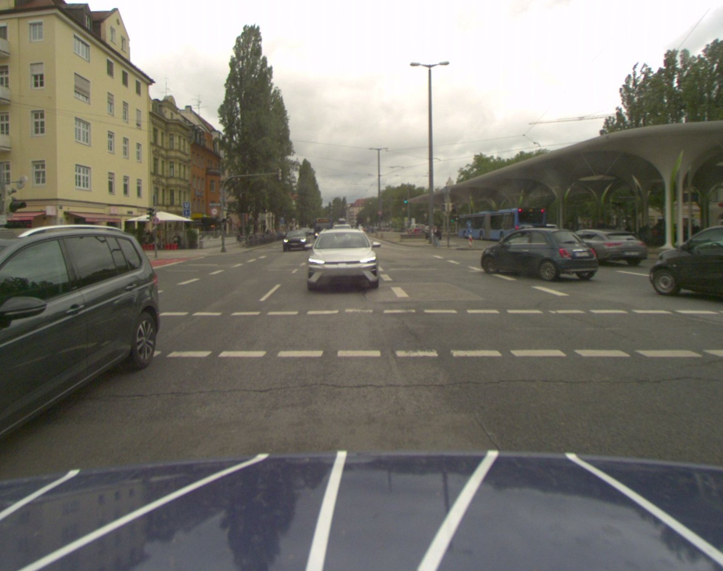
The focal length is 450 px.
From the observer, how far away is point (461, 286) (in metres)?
12.6

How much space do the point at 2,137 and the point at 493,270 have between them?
35337 millimetres

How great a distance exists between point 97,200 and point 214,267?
2281cm

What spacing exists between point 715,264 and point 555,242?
4.02 m

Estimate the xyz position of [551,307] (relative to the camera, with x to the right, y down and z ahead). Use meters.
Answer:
(3.81, 0.40, 9.32)

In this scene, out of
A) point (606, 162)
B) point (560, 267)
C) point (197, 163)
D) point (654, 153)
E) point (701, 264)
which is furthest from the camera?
point (197, 163)

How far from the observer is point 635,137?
77.5 feet

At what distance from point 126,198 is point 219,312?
3796 centimetres

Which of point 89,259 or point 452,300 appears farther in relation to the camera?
point 452,300

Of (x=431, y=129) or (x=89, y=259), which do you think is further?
(x=431, y=129)

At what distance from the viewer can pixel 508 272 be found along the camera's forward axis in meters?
13.9

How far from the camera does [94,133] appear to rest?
34.8 meters

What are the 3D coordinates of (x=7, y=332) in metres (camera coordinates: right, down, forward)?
(-2.37, 0.31, 2.95)

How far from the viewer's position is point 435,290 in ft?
38.4

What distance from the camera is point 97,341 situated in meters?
4.13

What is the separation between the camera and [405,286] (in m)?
12.7

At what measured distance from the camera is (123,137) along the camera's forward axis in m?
39.5

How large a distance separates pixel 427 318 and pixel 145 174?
148 ft

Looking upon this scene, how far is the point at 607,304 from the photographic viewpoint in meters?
9.77

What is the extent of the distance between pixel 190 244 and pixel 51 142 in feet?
40.2

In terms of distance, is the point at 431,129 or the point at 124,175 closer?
the point at 431,129

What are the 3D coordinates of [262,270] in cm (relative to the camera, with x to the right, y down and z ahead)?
(-408, -68, 1819)

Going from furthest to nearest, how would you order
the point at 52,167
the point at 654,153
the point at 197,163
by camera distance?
1. the point at 197,163
2. the point at 52,167
3. the point at 654,153
